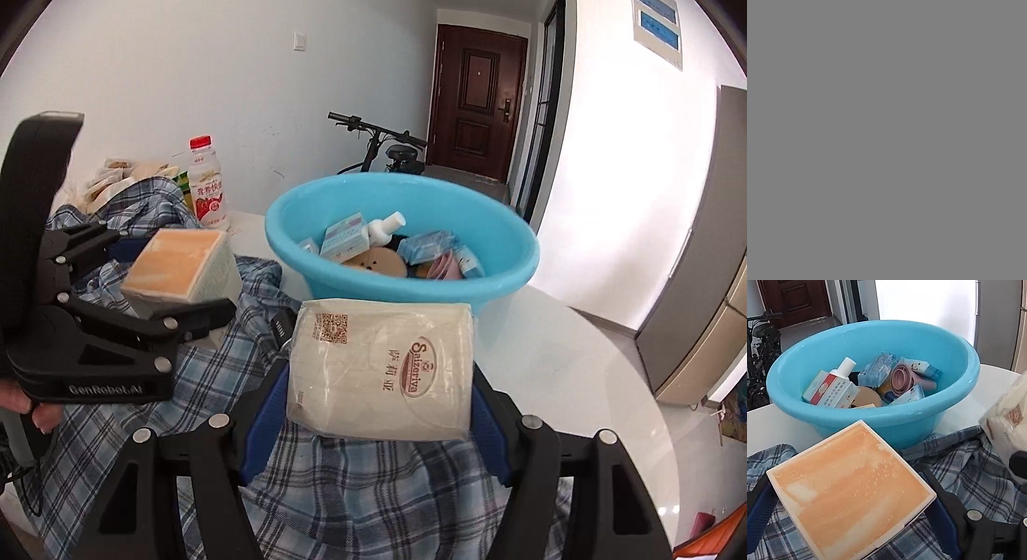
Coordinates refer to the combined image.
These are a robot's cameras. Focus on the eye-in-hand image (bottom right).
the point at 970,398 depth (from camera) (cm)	39
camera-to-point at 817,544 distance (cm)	7
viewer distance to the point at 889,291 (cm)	128
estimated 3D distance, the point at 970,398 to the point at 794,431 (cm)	33
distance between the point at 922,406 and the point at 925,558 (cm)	16
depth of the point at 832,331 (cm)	38
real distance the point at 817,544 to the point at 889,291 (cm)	153
